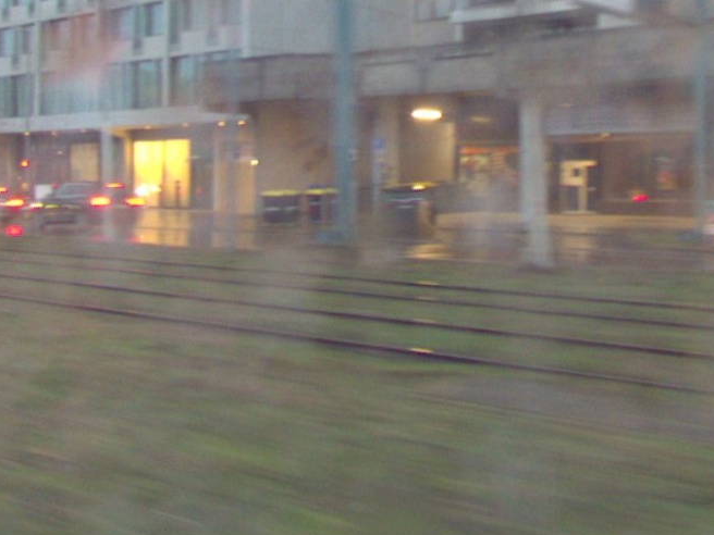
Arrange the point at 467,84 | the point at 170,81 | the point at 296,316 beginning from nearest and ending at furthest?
1. the point at 296,316
2. the point at 467,84
3. the point at 170,81

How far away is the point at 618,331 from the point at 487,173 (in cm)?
3846

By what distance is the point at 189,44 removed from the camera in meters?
51.8

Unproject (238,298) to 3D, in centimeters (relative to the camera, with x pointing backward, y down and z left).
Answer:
(-1277, 35, 138)

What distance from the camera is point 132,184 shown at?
193 ft

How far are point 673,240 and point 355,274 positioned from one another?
1760 cm

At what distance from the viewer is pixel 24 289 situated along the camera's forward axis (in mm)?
13582

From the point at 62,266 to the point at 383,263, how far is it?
5.29 meters

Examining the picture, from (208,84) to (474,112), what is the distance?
11899 millimetres

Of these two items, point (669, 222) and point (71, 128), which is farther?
point (71, 128)

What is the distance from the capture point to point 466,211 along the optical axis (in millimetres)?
48592

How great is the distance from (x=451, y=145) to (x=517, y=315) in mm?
49913

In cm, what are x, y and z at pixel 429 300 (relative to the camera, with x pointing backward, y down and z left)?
(-1258, 35, -82)

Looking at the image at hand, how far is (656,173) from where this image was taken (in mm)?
42670

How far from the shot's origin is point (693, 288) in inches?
570

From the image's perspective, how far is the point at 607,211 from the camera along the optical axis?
4426 cm

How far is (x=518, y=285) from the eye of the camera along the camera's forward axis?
14792 millimetres

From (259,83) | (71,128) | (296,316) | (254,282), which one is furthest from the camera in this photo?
(71,128)

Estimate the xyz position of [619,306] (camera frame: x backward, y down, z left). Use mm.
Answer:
(-11880, 394, -2838)

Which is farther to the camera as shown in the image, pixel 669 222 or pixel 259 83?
pixel 259 83

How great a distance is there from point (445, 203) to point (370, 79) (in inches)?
281

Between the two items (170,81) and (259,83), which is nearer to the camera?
(259,83)

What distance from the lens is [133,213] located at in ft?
114
